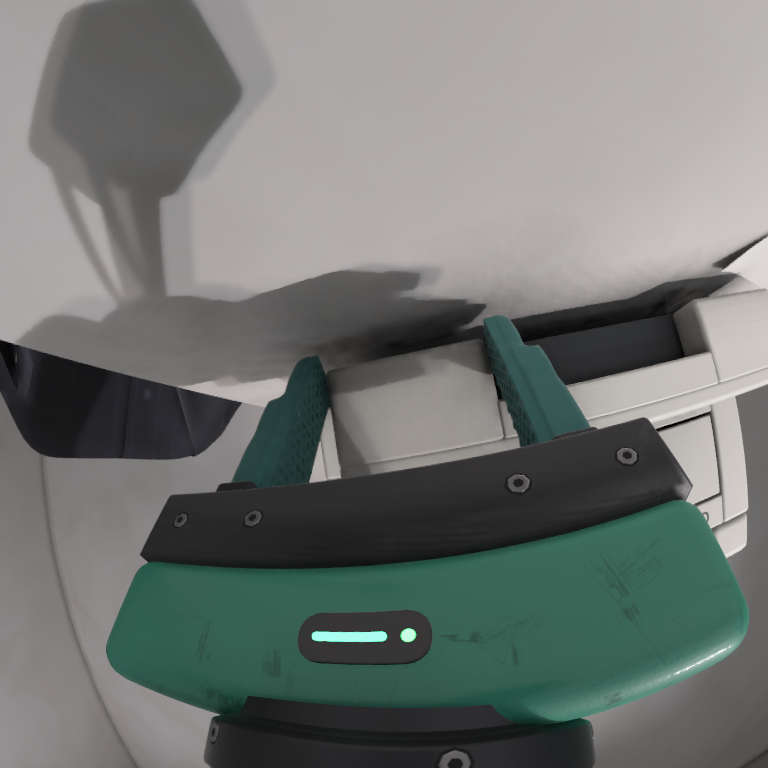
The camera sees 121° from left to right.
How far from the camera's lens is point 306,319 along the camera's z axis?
0.433ft

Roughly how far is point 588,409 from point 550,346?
0.134 feet

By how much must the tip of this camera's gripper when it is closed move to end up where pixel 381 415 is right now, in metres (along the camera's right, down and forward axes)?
(-0.009, 0.024, -0.006)

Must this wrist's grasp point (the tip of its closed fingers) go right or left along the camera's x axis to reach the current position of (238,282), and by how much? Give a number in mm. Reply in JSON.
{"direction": "left", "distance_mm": 50}

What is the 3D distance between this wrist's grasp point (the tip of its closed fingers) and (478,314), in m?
0.039

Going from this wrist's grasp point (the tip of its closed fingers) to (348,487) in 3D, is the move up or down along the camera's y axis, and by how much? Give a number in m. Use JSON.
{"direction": "down", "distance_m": 0.031}

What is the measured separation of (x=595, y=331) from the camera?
0.156 m

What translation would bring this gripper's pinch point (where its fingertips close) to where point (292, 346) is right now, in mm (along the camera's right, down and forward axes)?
(-49, -5, 6)

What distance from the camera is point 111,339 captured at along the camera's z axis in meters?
0.108

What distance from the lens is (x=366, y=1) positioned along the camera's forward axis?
0.028 meters

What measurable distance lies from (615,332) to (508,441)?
0.084 m

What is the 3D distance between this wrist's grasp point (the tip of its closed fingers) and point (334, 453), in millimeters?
126

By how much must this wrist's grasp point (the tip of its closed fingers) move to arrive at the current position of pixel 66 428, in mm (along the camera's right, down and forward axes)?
(-373, 63, 151)

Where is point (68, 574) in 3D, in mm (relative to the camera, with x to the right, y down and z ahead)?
(-1629, 983, 1184)

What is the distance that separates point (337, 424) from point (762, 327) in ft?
0.736

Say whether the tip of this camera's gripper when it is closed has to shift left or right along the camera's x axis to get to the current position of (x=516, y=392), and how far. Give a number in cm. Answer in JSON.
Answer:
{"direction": "right", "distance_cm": 2.9}

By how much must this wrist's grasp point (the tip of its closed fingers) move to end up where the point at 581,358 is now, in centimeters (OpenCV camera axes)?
(8.6, -0.1, 0.3)

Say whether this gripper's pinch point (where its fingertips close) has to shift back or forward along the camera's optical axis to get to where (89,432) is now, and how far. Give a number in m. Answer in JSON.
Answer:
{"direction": "forward", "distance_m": 0.192}

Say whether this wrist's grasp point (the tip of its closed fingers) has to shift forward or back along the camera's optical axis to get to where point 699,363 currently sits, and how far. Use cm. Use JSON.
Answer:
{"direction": "back", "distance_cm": 3.1}

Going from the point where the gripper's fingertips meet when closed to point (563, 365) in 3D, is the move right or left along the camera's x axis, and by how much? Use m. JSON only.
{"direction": "right", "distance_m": 0.076}
